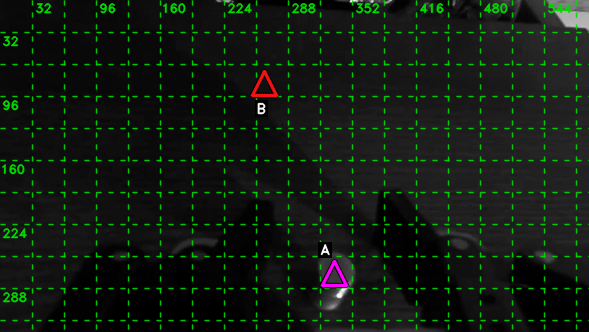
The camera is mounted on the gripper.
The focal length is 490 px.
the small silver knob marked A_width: 0.4 inches
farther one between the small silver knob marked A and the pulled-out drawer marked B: The pulled-out drawer
